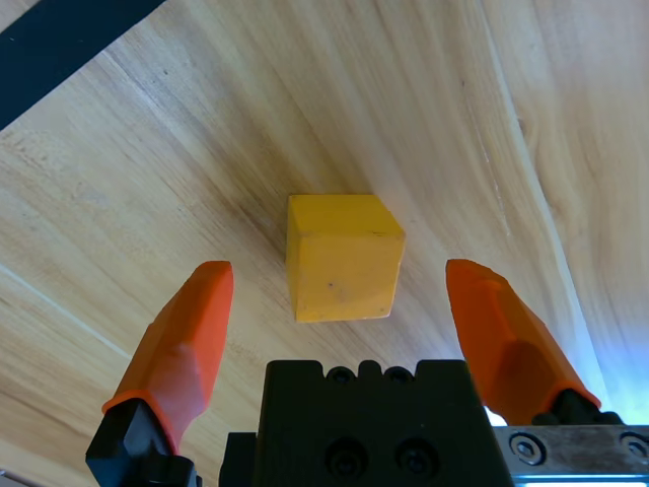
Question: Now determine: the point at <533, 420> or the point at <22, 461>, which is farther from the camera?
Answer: The point at <22, 461>.

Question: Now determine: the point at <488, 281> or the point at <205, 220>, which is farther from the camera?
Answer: The point at <205, 220>.

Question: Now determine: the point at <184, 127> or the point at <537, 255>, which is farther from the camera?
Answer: The point at <537, 255>.

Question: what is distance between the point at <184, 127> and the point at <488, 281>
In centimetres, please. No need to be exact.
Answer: 12cm.

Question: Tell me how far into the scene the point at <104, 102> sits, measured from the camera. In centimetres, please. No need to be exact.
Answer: 14cm.

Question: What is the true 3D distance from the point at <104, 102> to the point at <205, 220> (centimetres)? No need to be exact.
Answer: 6cm.

